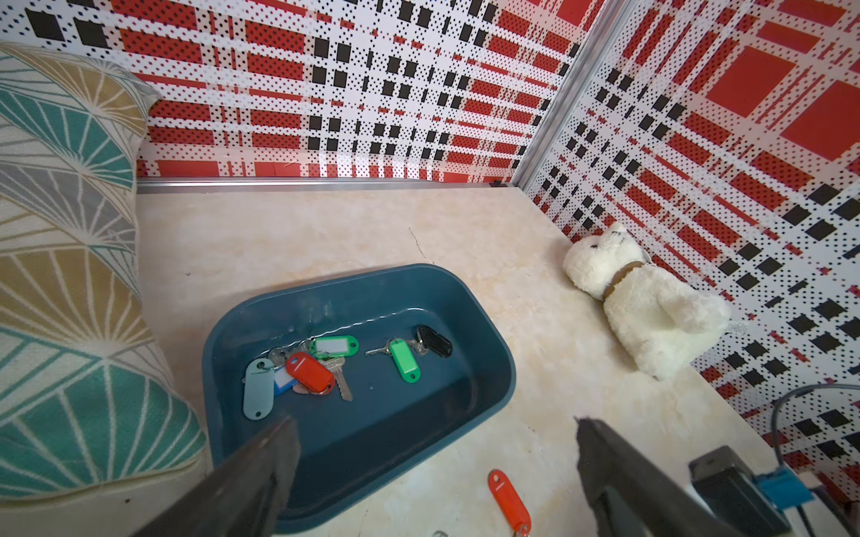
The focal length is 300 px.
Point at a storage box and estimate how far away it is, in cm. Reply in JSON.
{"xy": [395, 428], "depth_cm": 28.4}
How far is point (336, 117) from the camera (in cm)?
49.5
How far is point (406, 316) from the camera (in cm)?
37.1
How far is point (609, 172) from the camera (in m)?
0.638
